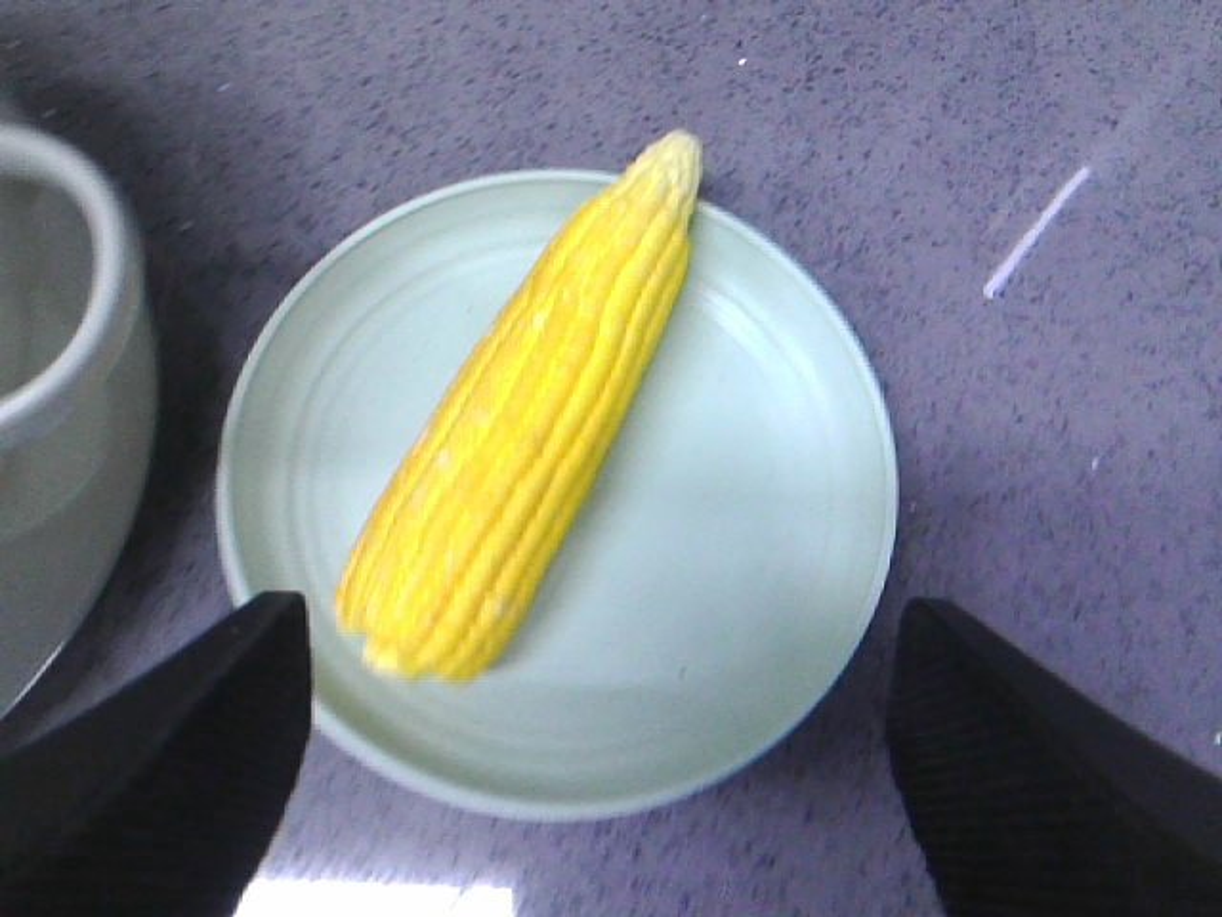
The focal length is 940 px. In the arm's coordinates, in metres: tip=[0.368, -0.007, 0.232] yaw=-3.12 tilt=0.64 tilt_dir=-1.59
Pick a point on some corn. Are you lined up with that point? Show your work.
Corn: pixel (464, 530)
Where the gripper would land if lowered straight down: (584, 681)
Gap right in the picture ≈ -0.033 m
Gap up in the picture ≈ 0.038 m
Picture right, in the arm's axes = (cos(yaw), sin(yaw)) = (cos(-3.12), sin(-3.12)) = (-1.000, -0.022)
Picture up, in the arm's axes = (-sin(yaw), cos(yaw)) = (0.022, -1.000)
Move = gap right × picture right + gap up × picture up = -0.033 × (-1.000, -0.022) + 0.038 × (0.022, -1.000) = (0.034, -0.037) m
Goal = tip + move = (0.368, -0.007) + (0.034, -0.037) = (0.402, -0.044) m
Distance to move = √(0.034² + (-0.037)²) = 0.050 m
Lined up (within 0.02 m)? 0.050 ≥ 0.02, so no
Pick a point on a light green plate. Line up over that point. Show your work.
Light green plate: pixel (711, 591)
Where the gripper would land if lowered straight down: (584, 681)
Gap right in the picture ≈ 0.039 m
Gap up in the picture ≈ 0.027 m
Picture right, in the arm's axes = (cos(yaw), sin(yaw)) = (cos(-3.12), sin(-3.12)) = (-1.000, -0.022)
Picture up, in the arm's axes = (-sin(yaw), cos(yaw)) = (0.022, -1.000)
Move = gap right × picture right + gap up × picture up = 0.039 × (-1.000, -0.022) + 0.027 × (0.022, -1.000) = (-0.038, -0.028) m
Goal = tip + move = (0.368, -0.007) + (-0.038, -0.028) = (0.330, -0.035) m
Distance to move = √((-0.038)² + (-0.028)²) = 0.047 m
Lined up to begin with (within 0.02 m)? 0.047 ≥ 0.02, so no
